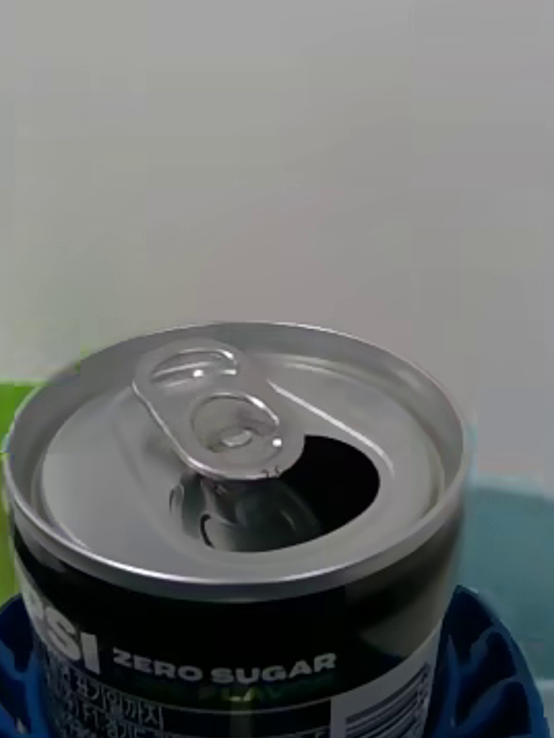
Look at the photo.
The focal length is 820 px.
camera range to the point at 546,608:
411 millimeters
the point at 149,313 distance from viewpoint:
540 millimeters
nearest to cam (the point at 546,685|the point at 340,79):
The point at 546,685
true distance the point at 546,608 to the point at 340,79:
290 millimeters
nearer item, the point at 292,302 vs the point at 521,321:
The point at 521,321
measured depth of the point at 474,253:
417 millimeters
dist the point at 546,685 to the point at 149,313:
345 millimeters
